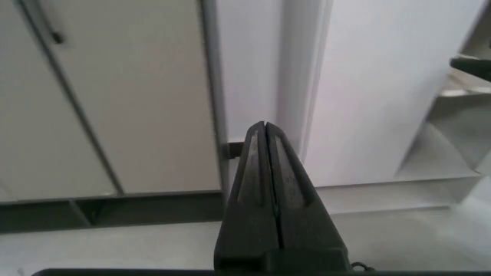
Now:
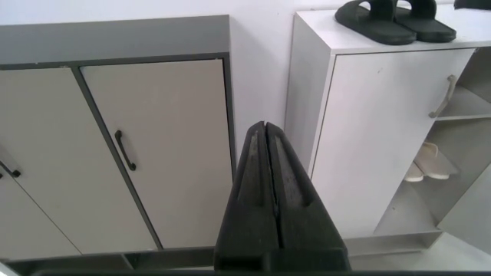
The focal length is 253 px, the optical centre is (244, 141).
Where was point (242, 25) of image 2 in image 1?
out of view
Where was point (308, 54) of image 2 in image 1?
out of view
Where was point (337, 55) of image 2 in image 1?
out of view
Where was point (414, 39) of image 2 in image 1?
out of view
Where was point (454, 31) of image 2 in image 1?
out of view
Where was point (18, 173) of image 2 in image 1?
out of view
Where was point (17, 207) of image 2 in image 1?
out of view
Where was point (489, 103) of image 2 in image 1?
out of view
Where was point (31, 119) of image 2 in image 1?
out of view
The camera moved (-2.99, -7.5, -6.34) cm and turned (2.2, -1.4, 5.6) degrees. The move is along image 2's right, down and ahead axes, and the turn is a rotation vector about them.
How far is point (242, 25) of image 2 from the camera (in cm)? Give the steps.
Match in image 1: out of view, so can't triangulate
Estimated depth ≈ 62.8 cm
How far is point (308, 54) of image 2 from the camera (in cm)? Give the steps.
Match in image 1: out of view, so can't triangulate
Estimated depth ≈ 53.5 cm
